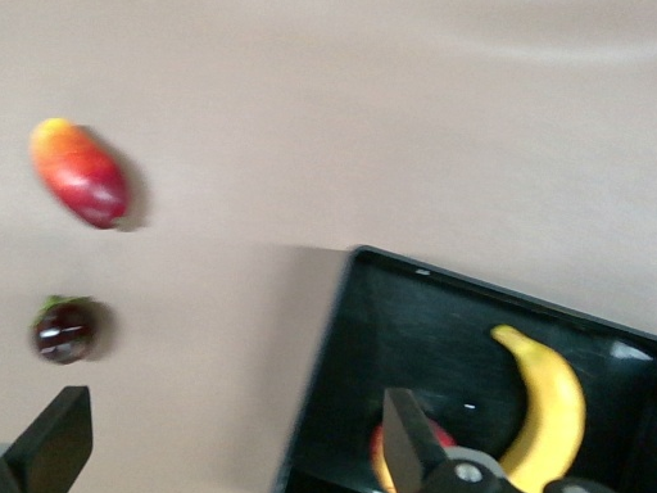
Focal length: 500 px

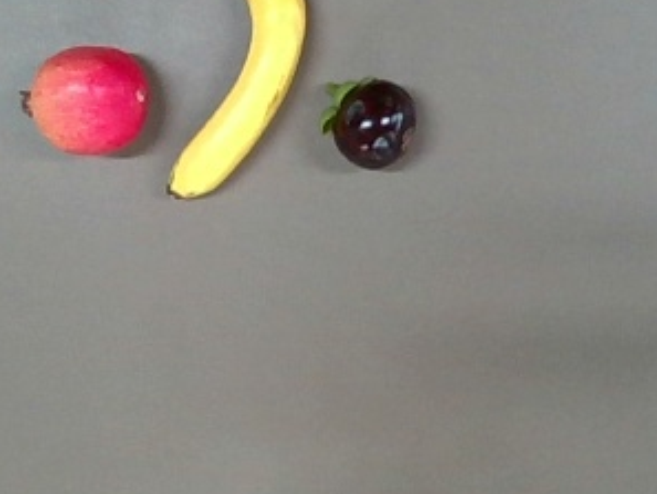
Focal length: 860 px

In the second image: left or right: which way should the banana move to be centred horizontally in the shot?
right

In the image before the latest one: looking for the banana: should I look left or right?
right

